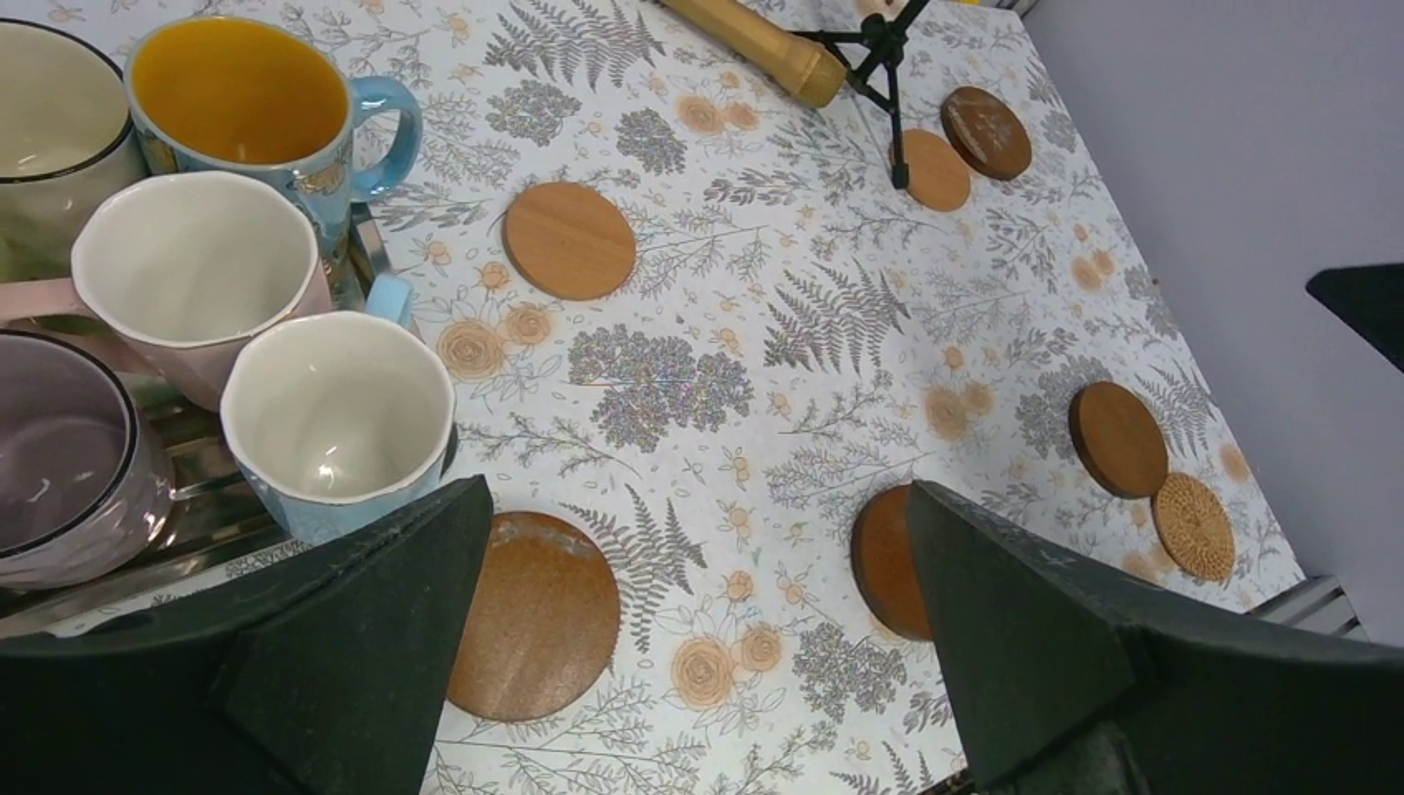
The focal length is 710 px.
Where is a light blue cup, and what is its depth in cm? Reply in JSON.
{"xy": [245, 103], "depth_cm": 35.0}
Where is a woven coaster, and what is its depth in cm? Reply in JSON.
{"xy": [1191, 520], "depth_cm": 64.4}
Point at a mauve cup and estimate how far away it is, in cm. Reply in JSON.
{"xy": [85, 462], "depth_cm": 33.3}
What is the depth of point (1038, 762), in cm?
9.1
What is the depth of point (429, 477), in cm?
29.1
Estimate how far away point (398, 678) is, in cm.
10.6
